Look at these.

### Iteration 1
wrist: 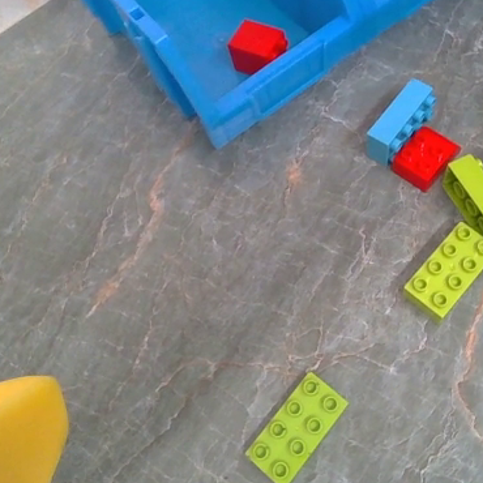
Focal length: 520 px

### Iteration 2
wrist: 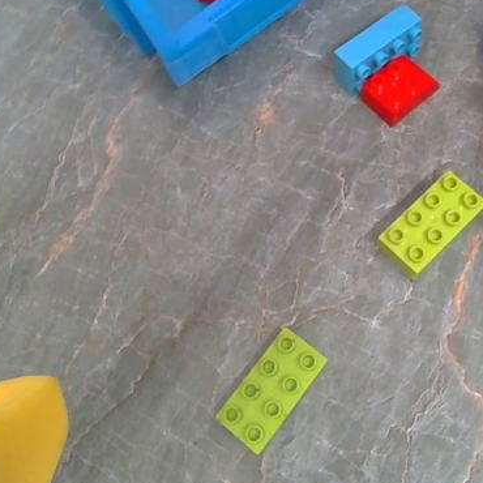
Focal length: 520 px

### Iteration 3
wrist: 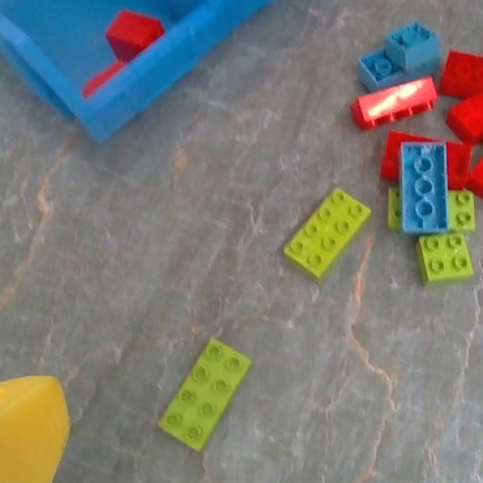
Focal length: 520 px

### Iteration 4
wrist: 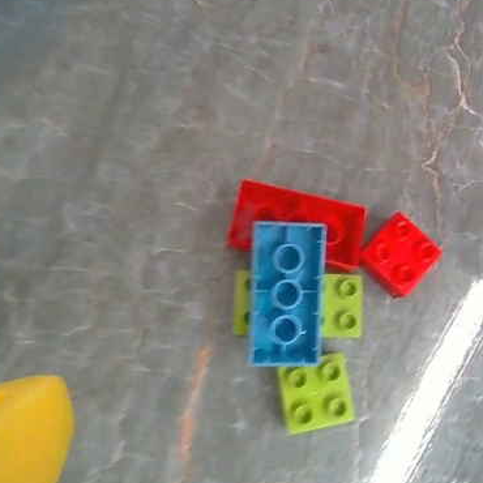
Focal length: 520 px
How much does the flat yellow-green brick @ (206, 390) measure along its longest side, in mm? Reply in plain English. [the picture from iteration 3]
The length of the flat yellow-green brick @ (206, 390) is about 64 mm.
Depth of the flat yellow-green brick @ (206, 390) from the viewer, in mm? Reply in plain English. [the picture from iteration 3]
The flat yellow-green brick @ (206, 390) sits 332 mm from the camera.
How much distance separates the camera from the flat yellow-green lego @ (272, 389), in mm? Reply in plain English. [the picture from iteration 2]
Seen from the camera, the flat yellow-green lego @ (272, 389) lies at a depth of 289 mm.
